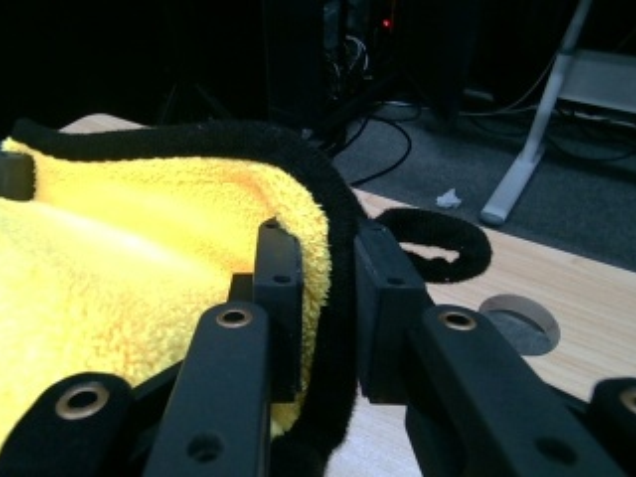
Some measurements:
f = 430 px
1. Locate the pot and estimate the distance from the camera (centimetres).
This image doesn't seem to have a pot in it.
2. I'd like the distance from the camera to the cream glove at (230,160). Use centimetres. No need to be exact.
I don't see the cream glove anywhere in the frame.
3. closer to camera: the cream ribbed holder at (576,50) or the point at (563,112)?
I'd need a view that shows the cream ribbed holder, and this one doesn't.
